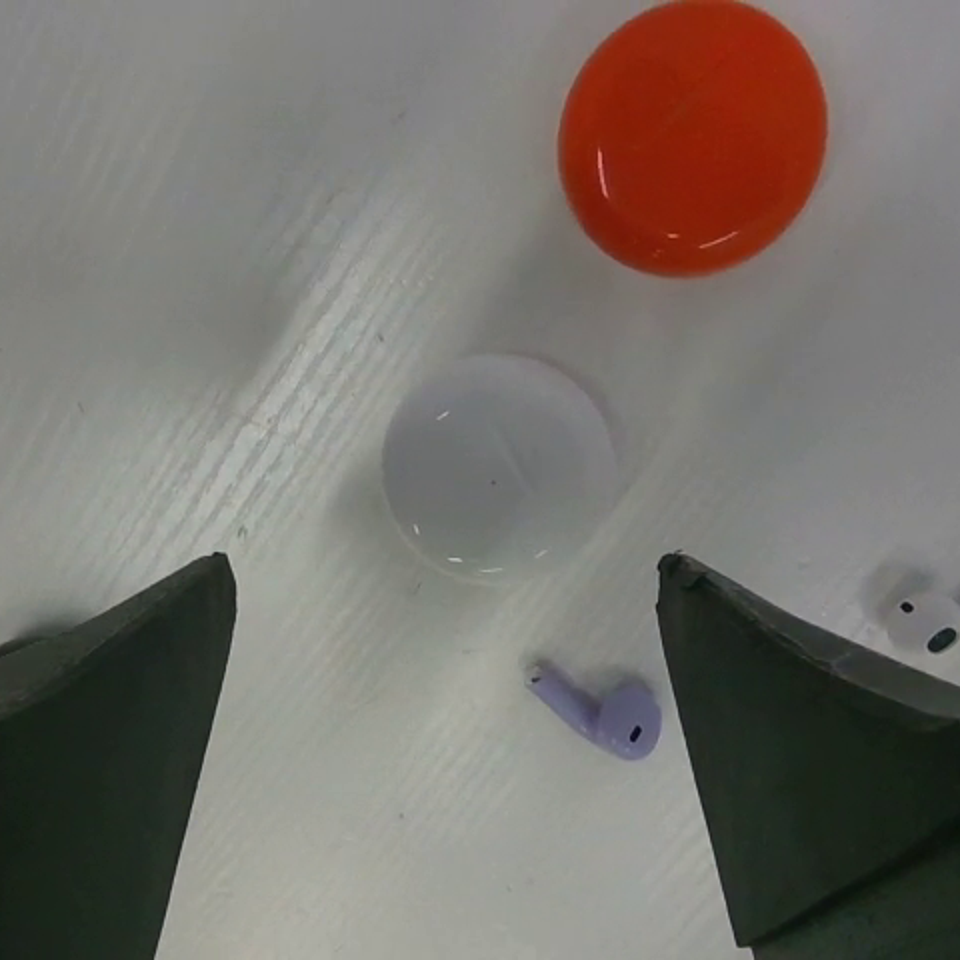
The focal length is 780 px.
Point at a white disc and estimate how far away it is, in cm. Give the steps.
Position in the image: (501, 461)
Edges: (402, 532), (595, 404)
Size in the image = sqrt((595 - 402)**2 + (532 - 404)**2) = 232 px
True size ~ 5.3 cm
Distance = focal length * true size / size in the image = 780 * 5.3 / 232 = 17.8 cm
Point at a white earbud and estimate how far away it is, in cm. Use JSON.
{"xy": [931, 621], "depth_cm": 16.7}
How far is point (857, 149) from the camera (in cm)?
15.5
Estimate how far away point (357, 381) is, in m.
0.175
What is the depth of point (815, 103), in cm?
13.8
